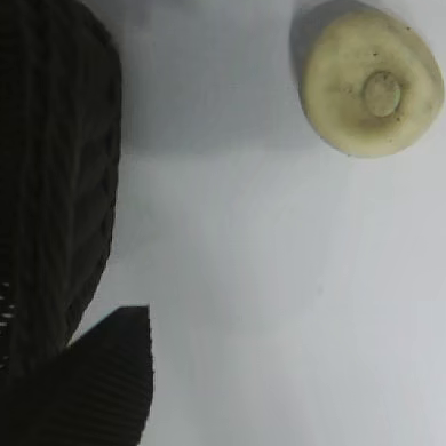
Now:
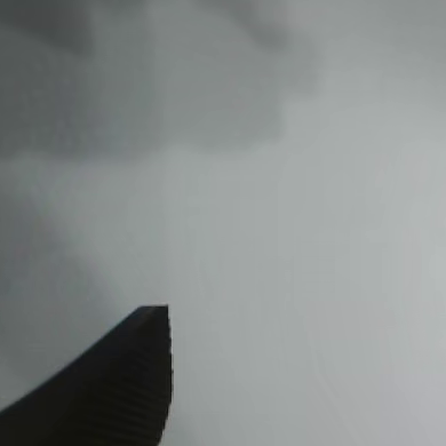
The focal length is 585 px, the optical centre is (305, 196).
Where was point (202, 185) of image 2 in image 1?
[349, 243]
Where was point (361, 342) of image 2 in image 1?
out of view
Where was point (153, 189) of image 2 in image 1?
[302, 238]
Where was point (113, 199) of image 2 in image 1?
[263, 241]
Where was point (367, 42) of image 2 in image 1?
out of view
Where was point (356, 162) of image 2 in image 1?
out of view
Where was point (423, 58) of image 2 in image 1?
out of view
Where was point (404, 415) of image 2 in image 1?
out of view
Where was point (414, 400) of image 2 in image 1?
out of view
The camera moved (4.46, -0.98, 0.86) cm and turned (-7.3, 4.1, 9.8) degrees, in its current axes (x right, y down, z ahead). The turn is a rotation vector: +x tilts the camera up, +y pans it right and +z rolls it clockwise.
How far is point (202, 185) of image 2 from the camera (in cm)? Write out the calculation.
Match in image 1: (349, 243)
Lens distortion: small
With the camera's turn undone = (349, 243) rotated by (7.3, -4.1, -9.8) degrees = (308, 164)
Disparity in x = 308 − 202 = 106 px
Pixels from centre = 308 − 305 = 3 px
Depth = (focal length × move right − pixels from centre × move ahead) / disparity = (585 × 4.46 − 3 × 0.86) / 106 = (2609.1 − 2.58) / 106 = 2606.52 / 106 = 24.6 cm
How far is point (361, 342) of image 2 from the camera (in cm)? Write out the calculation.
Match in image 1: out of view, so can't triangulate
Depth by eye ≈ 26.8 cm
